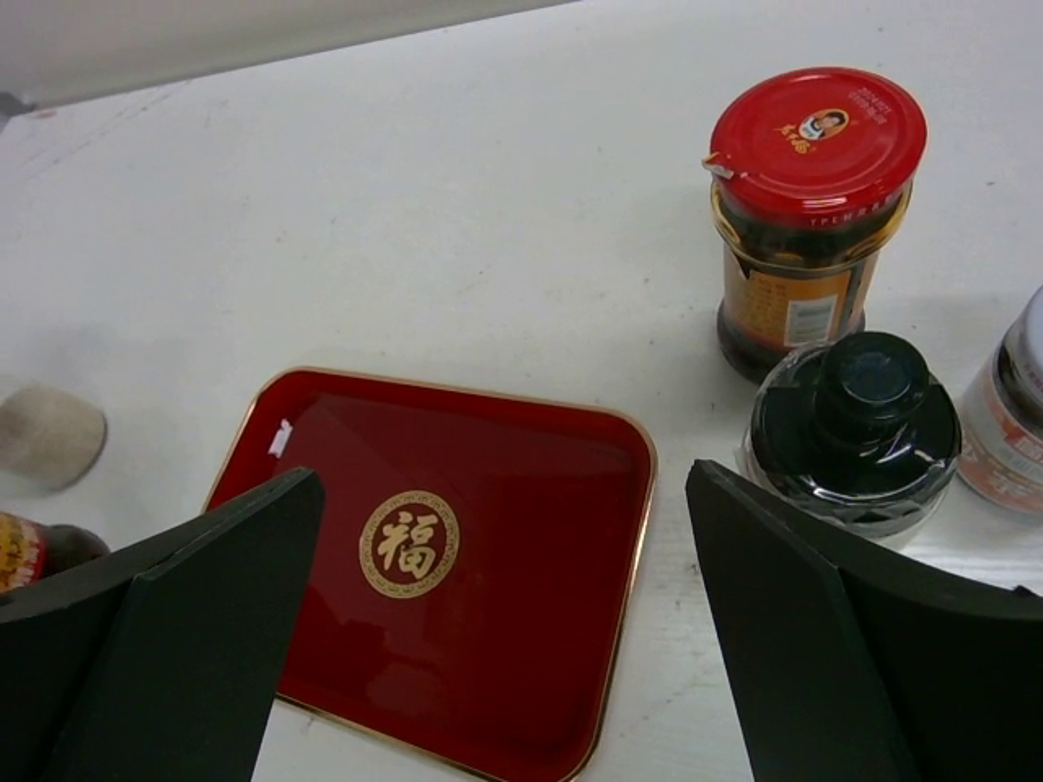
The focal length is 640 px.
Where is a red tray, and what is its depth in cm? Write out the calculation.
Location: (462, 619)
Edges: (378, 733), (455, 390)
Span in the image = sqrt((455 - 378)^2 + (733 - 390)^2) = 352 px
Physical span: about 16.9 cm
Depth = focal length * physical span / span in the image = 640 * 16.9 / 352 = 30.7 cm
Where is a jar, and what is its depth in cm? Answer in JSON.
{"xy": [817, 150], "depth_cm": 20.3}
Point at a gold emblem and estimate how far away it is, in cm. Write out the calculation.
Location: (411, 536)
Edges: (370, 583), (448, 505)
Span in the image = sqrt((448 - 370)^2 + (583 - 505)^2) = 110 px
Physical span: about 5.6 cm
Depth = focal length * physical span / span in the image = 640 * 5.6 / 110 = 32.6 cm
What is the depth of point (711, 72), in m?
0.419
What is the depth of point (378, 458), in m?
0.356
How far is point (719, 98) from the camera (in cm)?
40.7
